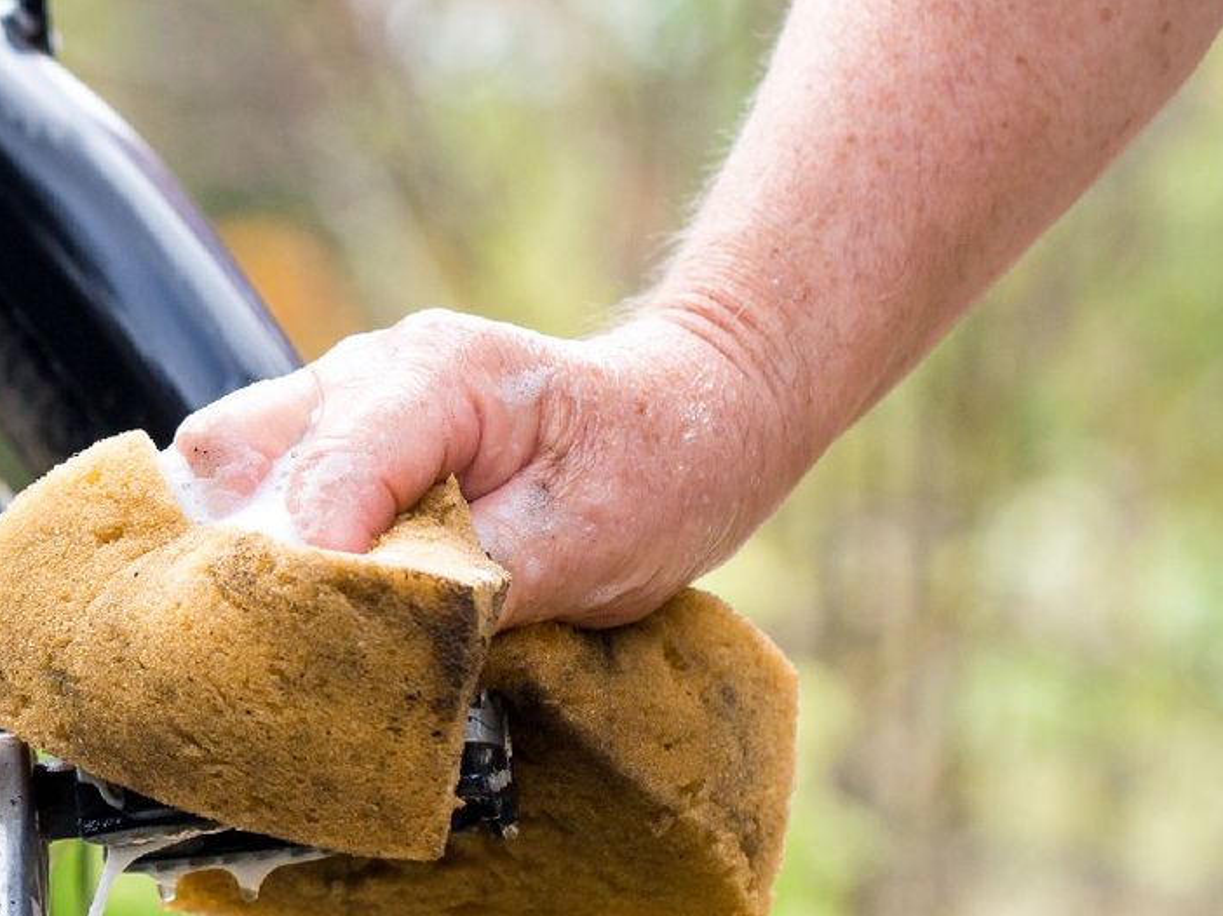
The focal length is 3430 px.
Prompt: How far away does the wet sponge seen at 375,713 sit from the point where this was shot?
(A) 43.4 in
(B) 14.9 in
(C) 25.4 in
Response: C

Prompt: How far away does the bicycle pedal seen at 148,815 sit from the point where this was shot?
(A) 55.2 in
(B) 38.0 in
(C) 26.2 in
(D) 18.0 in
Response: C

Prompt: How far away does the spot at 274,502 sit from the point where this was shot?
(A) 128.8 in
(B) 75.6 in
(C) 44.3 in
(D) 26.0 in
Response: D

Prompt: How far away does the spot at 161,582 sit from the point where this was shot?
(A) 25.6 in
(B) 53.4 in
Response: A

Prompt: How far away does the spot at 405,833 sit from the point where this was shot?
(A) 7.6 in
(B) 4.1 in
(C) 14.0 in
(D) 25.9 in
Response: D

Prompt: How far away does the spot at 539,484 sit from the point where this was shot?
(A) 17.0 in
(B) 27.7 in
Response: B

